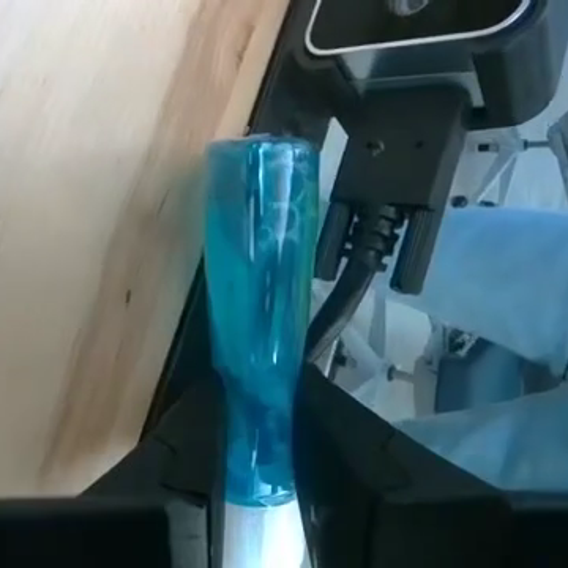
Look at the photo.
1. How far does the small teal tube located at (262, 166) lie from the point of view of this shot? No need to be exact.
It's 8 centimetres away.
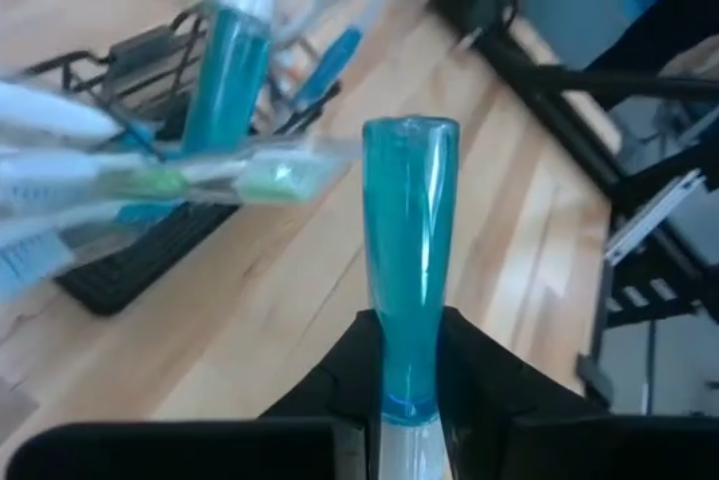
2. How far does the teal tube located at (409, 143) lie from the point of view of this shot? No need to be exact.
It's 9 centimetres away.
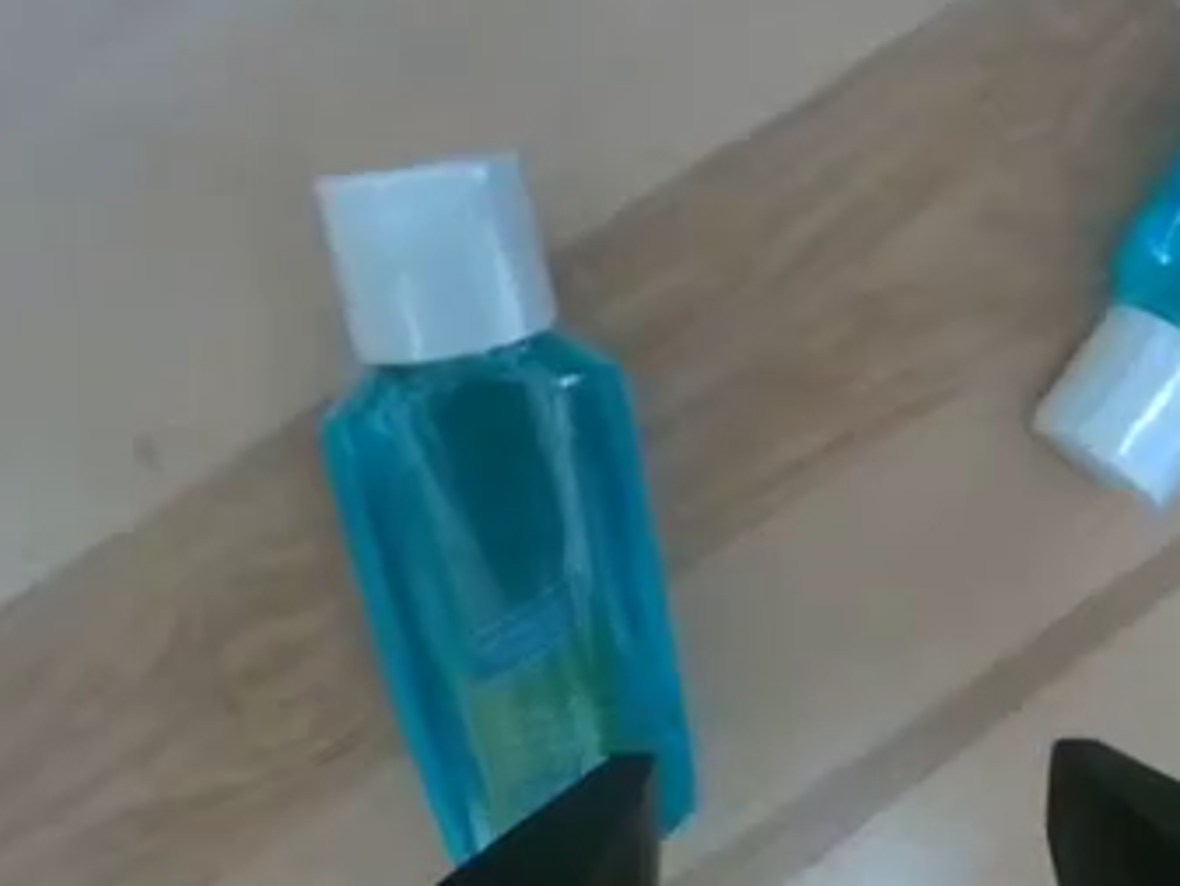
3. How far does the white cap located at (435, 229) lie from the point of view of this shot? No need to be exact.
It's 12 centimetres away.
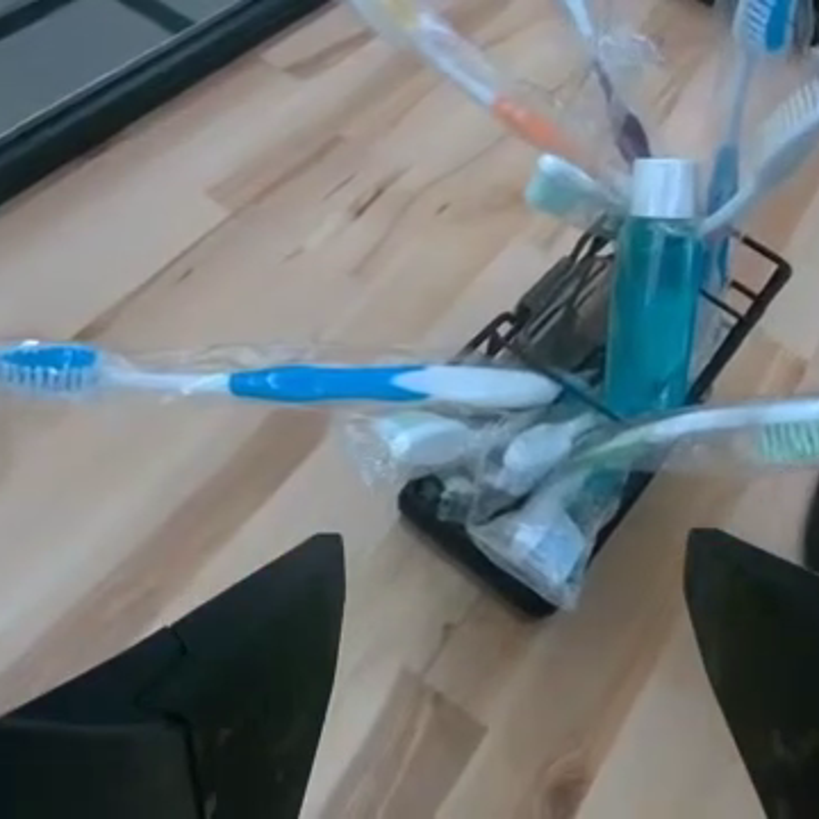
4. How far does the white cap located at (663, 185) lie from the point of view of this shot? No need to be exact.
It's 26 centimetres away.
